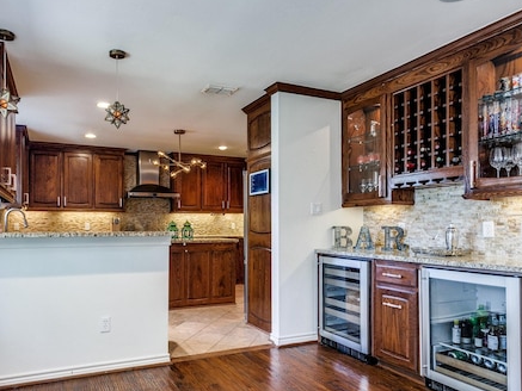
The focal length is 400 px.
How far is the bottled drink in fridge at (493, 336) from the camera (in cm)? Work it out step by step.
Edge pixels: (493, 318), (493, 351)
Actual size ≈ 20.2 cm
Apparent size = 351 - 318 = 33 px
Depth = focal length × actual size / apparent size = 400 × 20.2 / 33 = 244.8 cm
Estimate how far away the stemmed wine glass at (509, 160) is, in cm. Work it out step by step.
Edge pixels: (508, 147), (510, 176)
Actual size ≈ 19.1 cm
Apparent size = √((510 - 508)² + (176 - 147)²) = 29 px
Depth = focal length × actual size / apparent size = 400 × 19.1 / 29 = 263.4 cm
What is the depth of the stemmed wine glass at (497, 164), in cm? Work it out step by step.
Edge pixels: (499, 146), (496, 177)
Actual size ≈ 20.6 cm
Apparent size = √((499 - 496)² + (177 - 146)²) = 31 px
Depth = focal length × actual size / apparent size = 400 × 20.6 / 31 = 265.8 cm
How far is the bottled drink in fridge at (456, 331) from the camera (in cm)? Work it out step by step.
Edge pixels: (456, 318), (457, 344)
Actual size ≈ 16.9 cm
Apparent size = √((457 - 456)² + (344 - 318)²) = 26 px
Depth = focal length × actual size / apparent size = 400 × 16.9 / 26 = 260.0 cm
